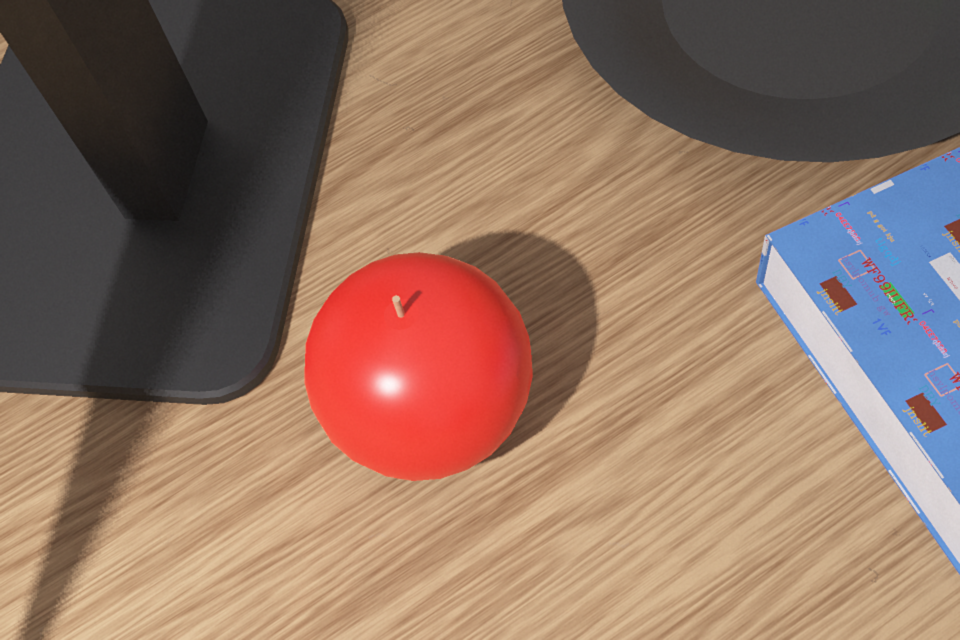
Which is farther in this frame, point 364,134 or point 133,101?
point 364,134

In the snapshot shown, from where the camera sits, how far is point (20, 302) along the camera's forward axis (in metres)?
0.480

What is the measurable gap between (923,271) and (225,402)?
272 millimetres

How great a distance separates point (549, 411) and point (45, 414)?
0.206m

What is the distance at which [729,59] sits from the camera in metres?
0.511

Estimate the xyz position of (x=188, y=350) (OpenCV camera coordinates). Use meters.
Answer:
(-0.118, 0.012, 0.459)

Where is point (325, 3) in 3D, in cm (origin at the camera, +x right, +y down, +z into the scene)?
(-7.5, -15.3, 54.7)

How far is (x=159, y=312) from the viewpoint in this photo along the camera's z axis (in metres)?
0.470

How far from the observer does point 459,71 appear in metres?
0.530

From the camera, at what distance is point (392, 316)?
0.379 metres

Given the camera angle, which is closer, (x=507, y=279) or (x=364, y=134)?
(x=507, y=279)

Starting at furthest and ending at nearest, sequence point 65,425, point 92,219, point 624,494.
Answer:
point 92,219, point 65,425, point 624,494

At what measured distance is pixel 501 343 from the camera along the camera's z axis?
0.386 m

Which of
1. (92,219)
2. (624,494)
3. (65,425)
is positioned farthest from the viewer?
(92,219)

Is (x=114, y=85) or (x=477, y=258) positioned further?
(x=477, y=258)

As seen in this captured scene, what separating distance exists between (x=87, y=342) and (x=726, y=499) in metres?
0.263

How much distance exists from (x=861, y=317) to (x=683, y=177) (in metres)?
0.112

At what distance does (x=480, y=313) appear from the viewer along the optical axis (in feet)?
1.261

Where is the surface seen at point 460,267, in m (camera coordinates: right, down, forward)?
(-0.007, -0.019, 0.399)

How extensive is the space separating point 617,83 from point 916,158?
0.130 m

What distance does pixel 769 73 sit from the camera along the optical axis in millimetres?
504

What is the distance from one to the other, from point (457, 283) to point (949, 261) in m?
0.181

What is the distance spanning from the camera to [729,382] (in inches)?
17.23
